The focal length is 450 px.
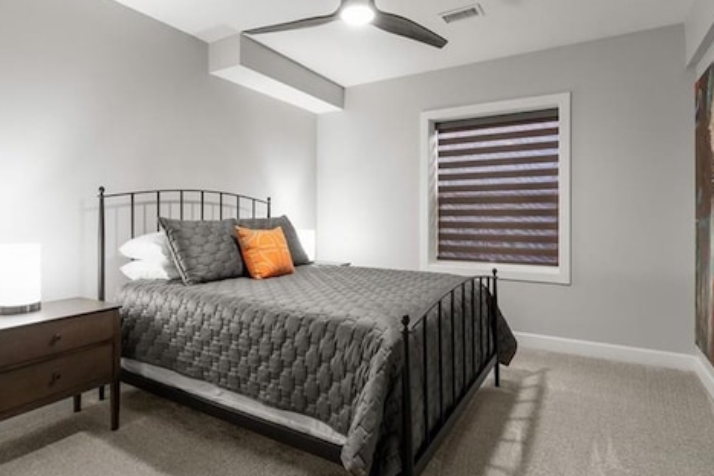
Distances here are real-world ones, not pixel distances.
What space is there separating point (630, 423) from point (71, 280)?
3404mm

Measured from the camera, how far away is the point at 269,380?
195 centimetres

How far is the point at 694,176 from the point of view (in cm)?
332

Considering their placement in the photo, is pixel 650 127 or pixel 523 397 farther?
pixel 650 127

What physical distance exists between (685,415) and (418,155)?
2888 millimetres

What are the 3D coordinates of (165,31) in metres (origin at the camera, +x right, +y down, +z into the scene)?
(-1.44, -1.56, 3.29)

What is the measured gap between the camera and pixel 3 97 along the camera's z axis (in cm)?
239

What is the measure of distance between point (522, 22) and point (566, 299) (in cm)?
225

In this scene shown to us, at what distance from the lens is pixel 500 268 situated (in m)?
4.18

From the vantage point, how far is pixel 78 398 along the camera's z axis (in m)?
2.60

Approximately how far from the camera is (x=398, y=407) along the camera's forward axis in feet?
5.42

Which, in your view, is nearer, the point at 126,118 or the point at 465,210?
the point at 126,118

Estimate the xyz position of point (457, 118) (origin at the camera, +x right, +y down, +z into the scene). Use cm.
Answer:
(97, -115, 432)

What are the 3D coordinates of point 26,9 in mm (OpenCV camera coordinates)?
(-1898, -1309, 2480)

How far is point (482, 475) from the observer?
2028 millimetres

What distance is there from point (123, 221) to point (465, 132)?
10.3ft

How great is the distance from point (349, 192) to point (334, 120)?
836mm

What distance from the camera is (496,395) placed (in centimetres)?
292

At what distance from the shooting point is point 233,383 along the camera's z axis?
209 centimetres

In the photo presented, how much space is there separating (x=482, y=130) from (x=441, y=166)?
522 millimetres

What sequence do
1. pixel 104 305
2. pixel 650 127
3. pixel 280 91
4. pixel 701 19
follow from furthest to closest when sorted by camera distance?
pixel 280 91, pixel 650 127, pixel 701 19, pixel 104 305

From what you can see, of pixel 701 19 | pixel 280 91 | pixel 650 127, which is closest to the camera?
pixel 701 19
